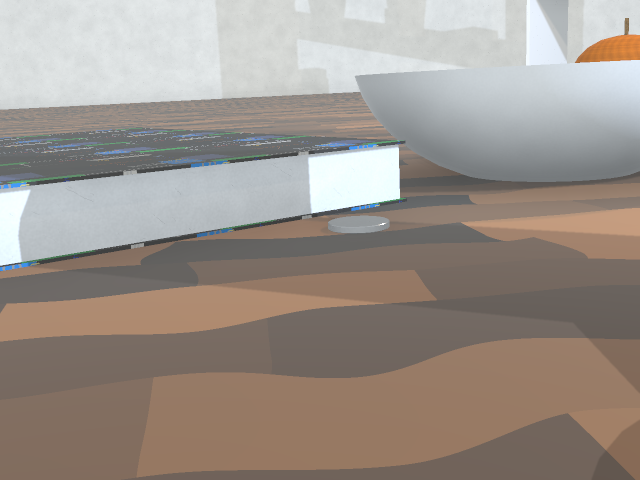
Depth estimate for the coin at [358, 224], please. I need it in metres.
0.214 m
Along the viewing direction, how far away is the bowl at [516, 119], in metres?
0.256 m
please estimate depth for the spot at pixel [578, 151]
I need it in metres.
0.265 m
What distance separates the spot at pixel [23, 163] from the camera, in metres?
0.241 m
